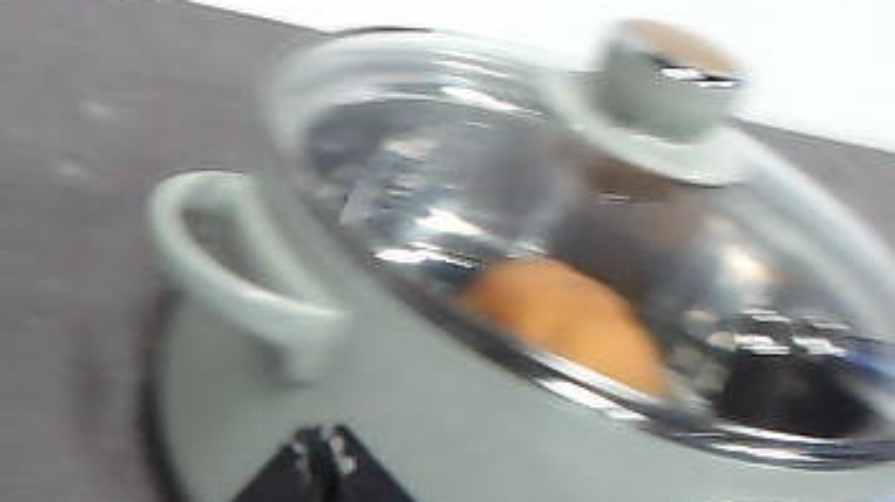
the potato located at (x=567, y=324) camera distance	14.5 inches
left or right the potato located at (x=567, y=324)	Right
